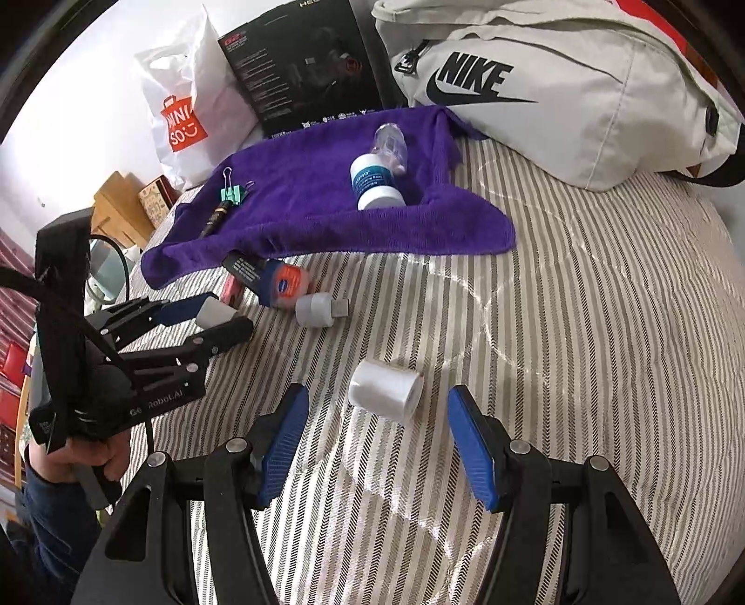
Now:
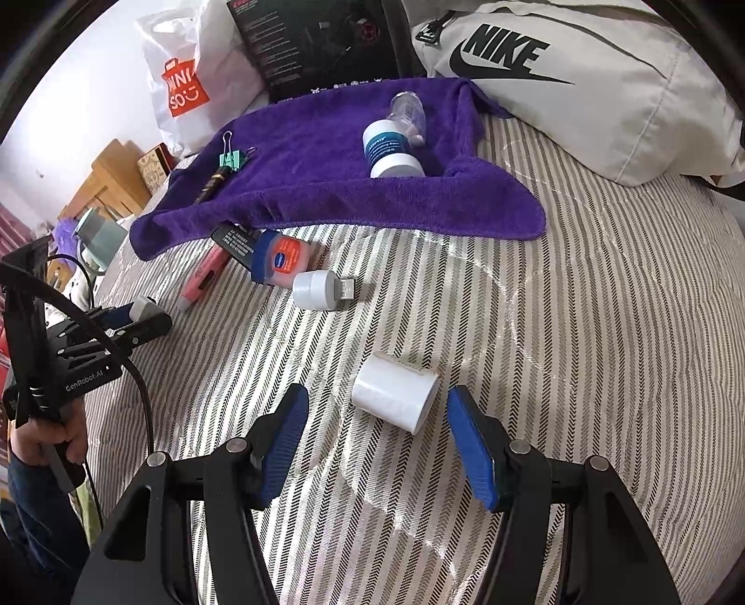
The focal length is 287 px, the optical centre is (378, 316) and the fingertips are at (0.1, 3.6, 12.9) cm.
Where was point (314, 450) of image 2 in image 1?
[319, 446]
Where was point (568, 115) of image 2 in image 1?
[535, 131]
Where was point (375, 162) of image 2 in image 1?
[361, 195]
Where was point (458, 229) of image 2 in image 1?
[436, 250]
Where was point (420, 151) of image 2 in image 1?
[402, 181]
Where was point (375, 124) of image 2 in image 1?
[360, 159]
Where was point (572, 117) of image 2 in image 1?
[539, 133]
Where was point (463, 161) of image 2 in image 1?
[436, 189]
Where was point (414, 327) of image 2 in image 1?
[401, 336]
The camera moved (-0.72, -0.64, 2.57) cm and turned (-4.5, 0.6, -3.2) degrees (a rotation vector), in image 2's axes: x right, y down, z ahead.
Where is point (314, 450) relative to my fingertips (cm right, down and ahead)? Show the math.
Match in image 1: (319, 446)
Lens distortion: small
Corrected for the turn = (319, 446) rotated by (4.5, -0.6, 3.2) degrees = (311, 417)
Shift in y = 417 - 450 = -33 px
Pixels from centre = 417 - 316 = 101 px
Depth = (focal length · move down - pixels from centre · move ahead) / shift = (287 · (-0.64) - 101 · 2.57) / (-33) = (-183.68 - 259.57) / (-33) = -443.25 / (-33) = 13.4 cm
Right of the camera ≈ -3.3 cm
Down from the camera ≈ 6.8 cm
Offset = (right, down, depth) - fingertips = (-3.3, 6.8, 13.4) - (0.1, 3.6, 12.9) = (-3.4, 3.2, 0.5) cm
Between the fingers? no
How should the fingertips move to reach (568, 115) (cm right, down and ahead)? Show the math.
Match in image 1: (535, 131)
Lens distortion: too large to triangulate
Estimated depth ≈ 15.1 cm
Right of the camera ≈ 15.5 cm
Down from the camera ≈ -16.5 cm
Offset = (right, down, depth) - fingertips = (15.5, -16.5, 15.1) - (0.1, 3.6, 12.9) = (15.4, -20.1, 2.2) cm
Between the fingers? no
